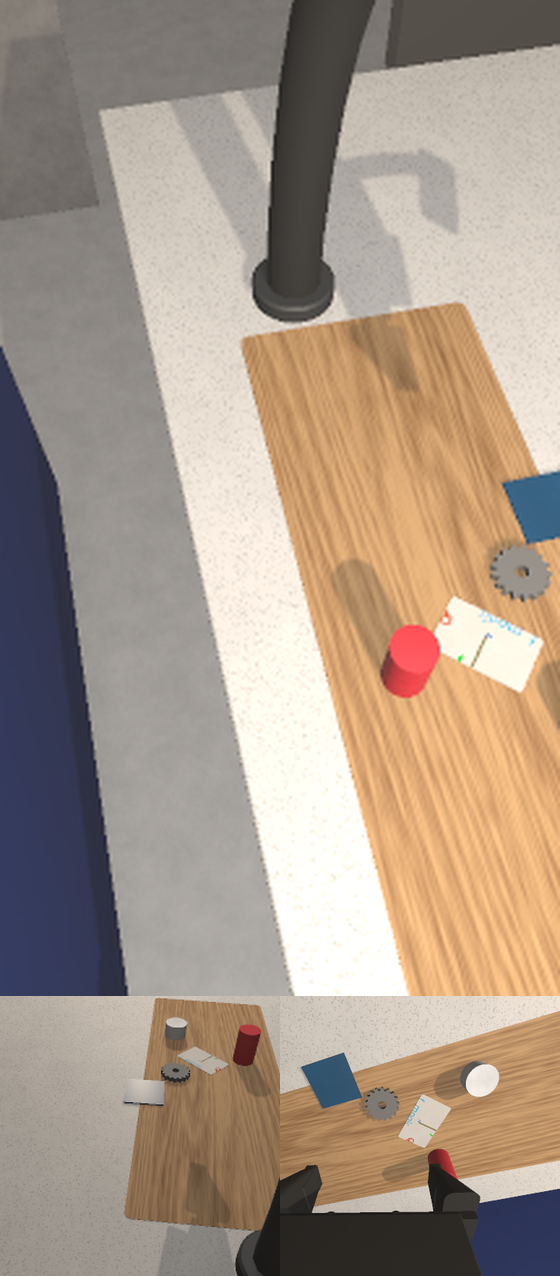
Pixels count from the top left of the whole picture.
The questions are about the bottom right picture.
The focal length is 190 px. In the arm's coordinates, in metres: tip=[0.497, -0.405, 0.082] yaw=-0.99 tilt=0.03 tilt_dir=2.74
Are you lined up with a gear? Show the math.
Gear: at (384, 1098)
Going straight down, the gripper lands at: (387, 1101)
Offset right in the picture ≈ -0.005 m
Offset up in the picture ≈ 0.005 m
Picture right, in the arm's axes = (cos(yaw), sin(yaw)) = (cos(-0.99), sin(-0.99)) = (0.549, -0.836)
Picture up, in the arm's axes = (-sin(yaw), cos(yaw)) = (0.836, 0.549)
Move = offset right × picture right + offset up × picture up = -0.005 × (0.549, -0.836) + 0.005 × (0.836, 0.549) = (0.001, 0.007) m
Target = tip + move = (0.497, -0.405) + (0.001, 0.007) = (0.498, -0.398) m
Distance to move = √(0.001² + 0.007²) = 0.007 m
Lined up (within 0.02 m)? 0.007 < 0.02, so yes
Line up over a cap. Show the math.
Cap: at (479, 1078)
Going straight down, the gripper lands at: (387, 1101)
Offset right in the picture ≈ 0.124 m
Offset up in the picture ≈ 0.038 m
Picture right, in the arm's axes = (cos(yaw), sin(yaw)) = (cos(-0.99), sin(-0.99)) = (0.549, -0.836)
Picture up, in the arm's axes = (-sin(yaw), cos(yaw)) = (0.836, 0.549)
Move = offset right × picture right + offset up × picture up = 0.124 × (0.549, -0.836) + 0.038 × (0.836, 0.549) = (0.100, -0.083) m
Target = tip + move = (0.497, -0.405) + (0.100, -0.083) = (0.597, -0.488) m
Distance to move = √(0.100² + (-0.083)²) = 0.130 m
Lined up already (within 0.02 m)? 0.130 ≥ 0.02, so no
